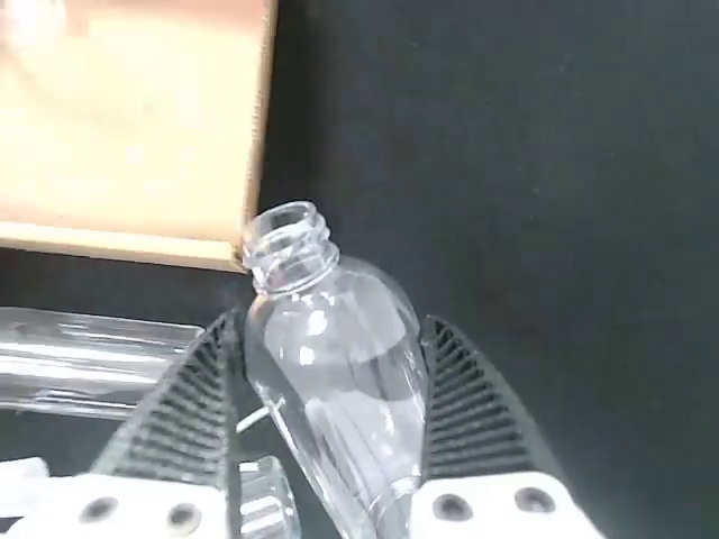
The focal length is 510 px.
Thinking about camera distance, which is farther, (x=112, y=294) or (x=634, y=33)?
(x=634, y=33)

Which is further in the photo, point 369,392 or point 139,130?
point 139,130

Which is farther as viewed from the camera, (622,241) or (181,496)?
(622,241)

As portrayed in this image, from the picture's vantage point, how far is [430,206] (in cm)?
25.7

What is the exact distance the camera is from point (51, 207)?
0.243m

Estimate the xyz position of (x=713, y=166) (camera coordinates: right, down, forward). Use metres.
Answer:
(0.193, -0.052, 0.272)

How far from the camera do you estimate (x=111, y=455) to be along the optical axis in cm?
8.5

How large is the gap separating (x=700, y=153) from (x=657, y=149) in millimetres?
24

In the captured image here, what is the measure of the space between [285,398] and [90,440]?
0.493 feet

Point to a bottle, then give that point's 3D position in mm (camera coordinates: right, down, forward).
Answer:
(337, 375), at (-4, 27, 124)

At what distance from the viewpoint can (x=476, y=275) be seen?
25.4cm

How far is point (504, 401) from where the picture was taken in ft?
0.320

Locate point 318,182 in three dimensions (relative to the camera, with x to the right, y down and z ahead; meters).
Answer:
(-0.017, -0.041, 0.255)

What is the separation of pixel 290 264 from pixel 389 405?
4.2cm

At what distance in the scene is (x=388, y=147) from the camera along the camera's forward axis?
0.260 metres

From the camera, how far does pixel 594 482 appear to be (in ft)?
0.798

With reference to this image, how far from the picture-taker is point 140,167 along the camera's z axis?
249 millimetres

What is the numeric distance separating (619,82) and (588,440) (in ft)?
0.616
